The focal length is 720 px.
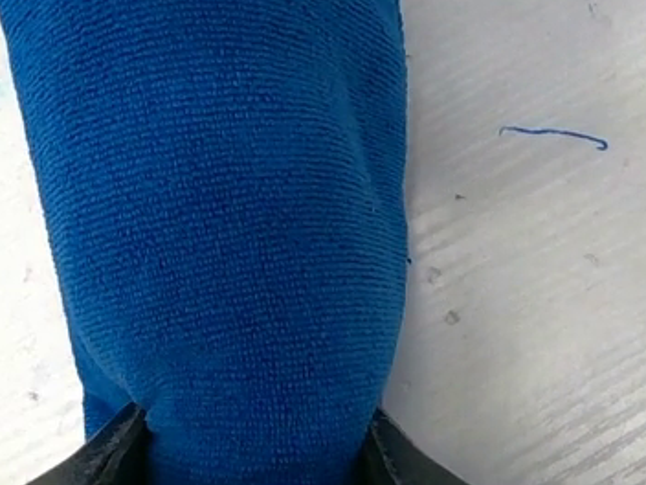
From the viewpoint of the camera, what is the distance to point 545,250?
162mm

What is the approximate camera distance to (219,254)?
105 millimetres

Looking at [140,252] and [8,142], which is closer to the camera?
[140,252]

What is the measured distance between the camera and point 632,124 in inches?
6.43

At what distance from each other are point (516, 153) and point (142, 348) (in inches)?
3.94

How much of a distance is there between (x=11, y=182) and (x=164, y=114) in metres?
0.10

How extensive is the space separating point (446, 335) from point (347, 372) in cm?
5.9

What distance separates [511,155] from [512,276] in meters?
0.03

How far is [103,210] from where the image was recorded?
0.11 m

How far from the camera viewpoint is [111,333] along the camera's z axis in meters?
0.11

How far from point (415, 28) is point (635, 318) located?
8.4 cm

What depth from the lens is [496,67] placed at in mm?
171

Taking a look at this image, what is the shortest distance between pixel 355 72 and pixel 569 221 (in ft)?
0.21

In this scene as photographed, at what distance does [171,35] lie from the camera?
10.9 centimetres

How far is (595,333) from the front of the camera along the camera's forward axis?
0.16m

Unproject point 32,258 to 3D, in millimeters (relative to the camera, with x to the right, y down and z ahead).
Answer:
(-76, 4, 185)

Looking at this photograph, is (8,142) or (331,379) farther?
(8,142)

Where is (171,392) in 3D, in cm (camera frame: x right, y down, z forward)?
(-2.3, 2.2, 10.5)

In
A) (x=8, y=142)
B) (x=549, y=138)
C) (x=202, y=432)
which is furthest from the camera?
(x=8, y=142)

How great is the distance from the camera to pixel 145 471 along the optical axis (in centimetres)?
9.9

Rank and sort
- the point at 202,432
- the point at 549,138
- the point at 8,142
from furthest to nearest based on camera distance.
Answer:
1. the point at 8,142
2. the point at 549,138
3. the point at 202,432

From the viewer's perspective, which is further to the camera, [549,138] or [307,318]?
[549,138]

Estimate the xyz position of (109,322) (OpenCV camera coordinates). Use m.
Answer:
(-0.033, 0.012, 0.109)
